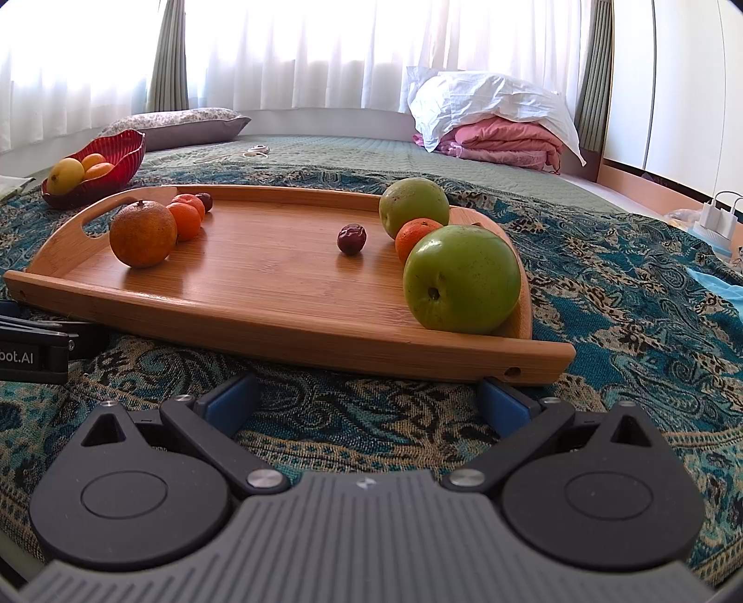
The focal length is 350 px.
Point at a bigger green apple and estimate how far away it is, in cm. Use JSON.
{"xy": [460, 277], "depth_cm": 15.0}
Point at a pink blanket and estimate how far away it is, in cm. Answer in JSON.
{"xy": [496, 139], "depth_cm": 118.0}
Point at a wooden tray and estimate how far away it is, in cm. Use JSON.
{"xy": [264, 283], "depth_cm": 21.1}
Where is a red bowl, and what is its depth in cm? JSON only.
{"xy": [122, 149], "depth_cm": 50.0}
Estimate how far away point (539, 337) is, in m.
0.191
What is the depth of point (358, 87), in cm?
147.8
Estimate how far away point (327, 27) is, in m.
1.314
